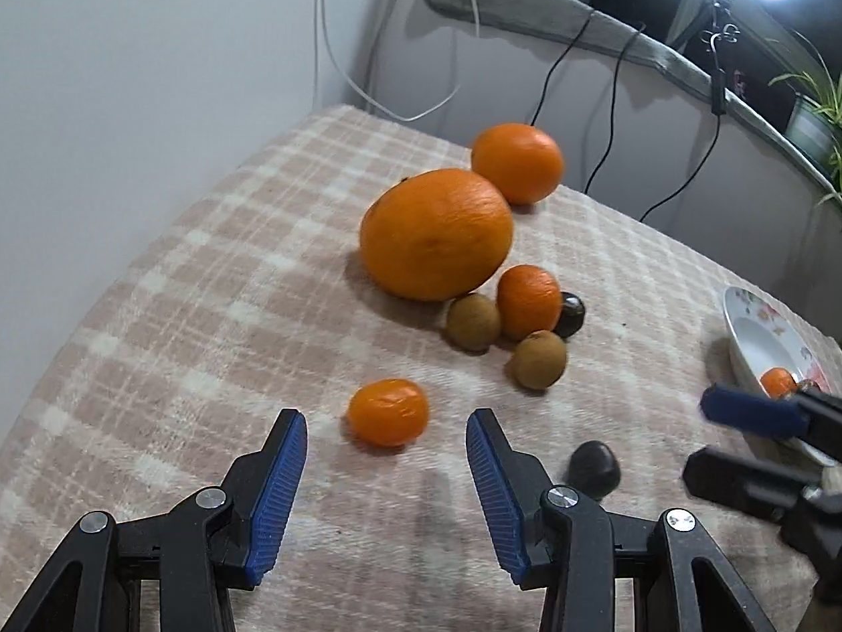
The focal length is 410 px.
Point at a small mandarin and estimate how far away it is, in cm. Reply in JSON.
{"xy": [387, 412], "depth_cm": 13.3}
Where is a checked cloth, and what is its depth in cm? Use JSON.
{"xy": [235, 296], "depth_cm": 17.5}
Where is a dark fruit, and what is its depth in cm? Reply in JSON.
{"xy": [570, 314], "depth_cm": 20.4}
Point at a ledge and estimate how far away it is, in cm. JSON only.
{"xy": [529, 3], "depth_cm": 37.6}
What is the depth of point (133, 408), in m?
0.13
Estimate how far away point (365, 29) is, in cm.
41.1
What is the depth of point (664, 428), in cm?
17.6
